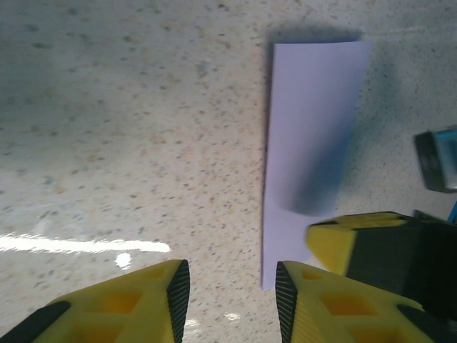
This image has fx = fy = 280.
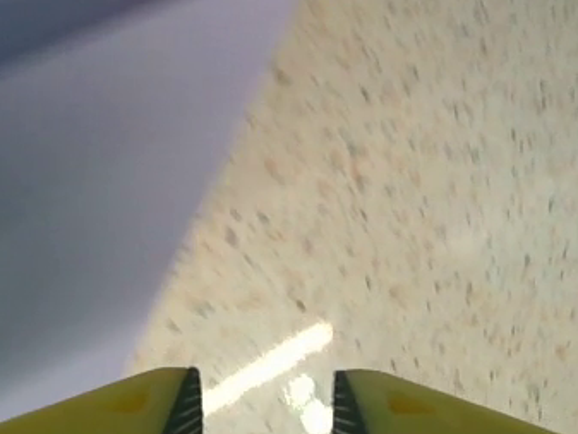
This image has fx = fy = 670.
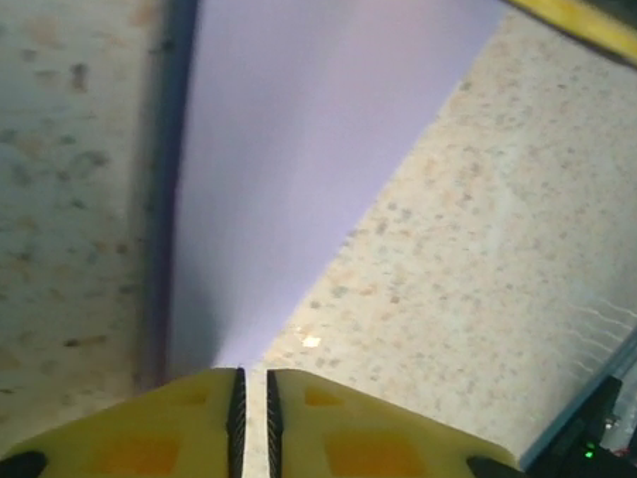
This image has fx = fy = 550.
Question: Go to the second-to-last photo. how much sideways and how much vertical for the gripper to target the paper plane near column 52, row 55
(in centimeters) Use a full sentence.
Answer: Aligning the claw with the paper plane near column 52, row 55 in the gripper's frame takes 4.8 cm to the left and 2.5 cm up.

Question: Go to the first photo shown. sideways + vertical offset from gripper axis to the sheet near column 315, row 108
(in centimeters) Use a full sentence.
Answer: For the TCP to aim directly at the sheet near column 315, row 108, the required in-plane correction is 6.2 cm to the right and 2.0 cm up.

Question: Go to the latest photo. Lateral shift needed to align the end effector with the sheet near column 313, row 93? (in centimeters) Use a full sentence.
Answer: Compared with the fingertips, the sheet near column 313, row 93 sits off to the side by 1.0 cm to the right.

